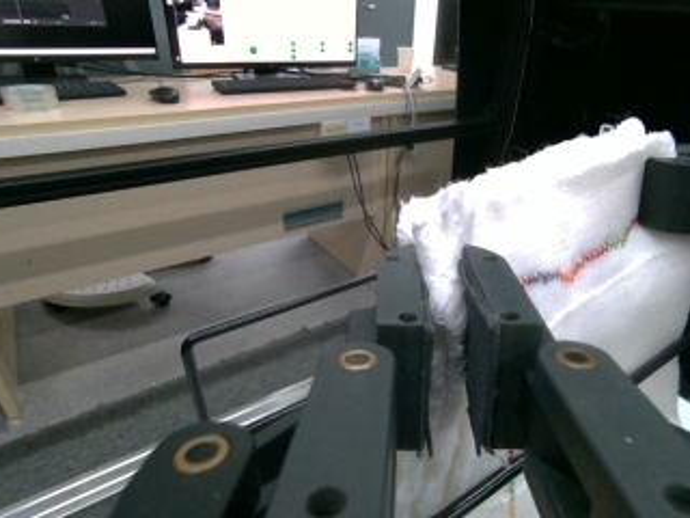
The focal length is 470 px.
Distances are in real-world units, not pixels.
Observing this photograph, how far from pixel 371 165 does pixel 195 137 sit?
0.57 m

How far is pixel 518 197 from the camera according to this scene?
0.14 m

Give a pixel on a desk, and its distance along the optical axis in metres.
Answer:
(147, 119), 1.145 metres

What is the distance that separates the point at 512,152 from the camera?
133.6 centimetres

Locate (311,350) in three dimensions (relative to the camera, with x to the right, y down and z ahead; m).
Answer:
(-0.104, 0.295, 1.521)

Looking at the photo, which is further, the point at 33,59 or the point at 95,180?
the point at 33,59

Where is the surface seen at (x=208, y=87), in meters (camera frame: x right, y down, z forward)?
(-0.409, -0.517, 1.453)

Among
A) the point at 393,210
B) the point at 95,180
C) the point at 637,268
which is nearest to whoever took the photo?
the point at 637,268

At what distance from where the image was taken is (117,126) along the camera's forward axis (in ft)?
3.64

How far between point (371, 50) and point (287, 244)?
887mm

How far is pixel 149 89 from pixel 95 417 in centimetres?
90.5

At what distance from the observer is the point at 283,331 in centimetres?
161.1

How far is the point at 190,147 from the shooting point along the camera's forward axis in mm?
1208

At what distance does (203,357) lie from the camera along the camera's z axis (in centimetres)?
150.4

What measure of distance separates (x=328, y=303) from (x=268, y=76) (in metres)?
0.80

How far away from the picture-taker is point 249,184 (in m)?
1.38

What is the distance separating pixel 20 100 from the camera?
3.626 ft

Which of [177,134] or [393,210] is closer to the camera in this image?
[177,134]

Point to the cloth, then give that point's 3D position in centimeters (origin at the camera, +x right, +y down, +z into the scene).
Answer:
[533, 227], at (5.9, -1.0, 14.2)
